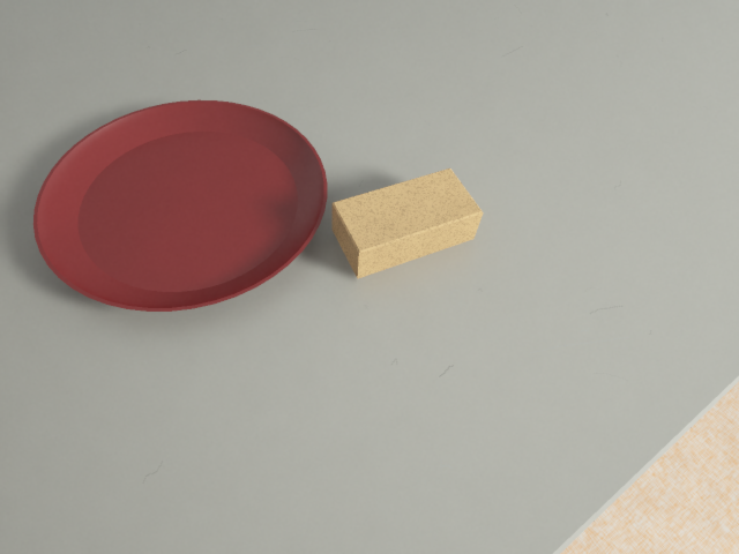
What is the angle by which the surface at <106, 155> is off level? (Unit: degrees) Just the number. 29
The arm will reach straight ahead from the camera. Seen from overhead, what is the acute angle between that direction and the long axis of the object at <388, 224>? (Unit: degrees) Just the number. 61
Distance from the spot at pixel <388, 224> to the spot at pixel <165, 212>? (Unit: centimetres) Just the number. 12.0
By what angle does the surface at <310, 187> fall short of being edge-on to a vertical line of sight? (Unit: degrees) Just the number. 58
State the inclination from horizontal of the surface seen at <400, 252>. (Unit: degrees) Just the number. 90
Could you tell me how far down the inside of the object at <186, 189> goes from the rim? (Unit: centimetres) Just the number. 1.0
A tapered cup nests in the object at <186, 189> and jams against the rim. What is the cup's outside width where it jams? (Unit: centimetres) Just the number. 14.4
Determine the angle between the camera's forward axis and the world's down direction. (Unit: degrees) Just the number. 34
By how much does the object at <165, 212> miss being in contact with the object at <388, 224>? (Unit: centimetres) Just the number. 0.4
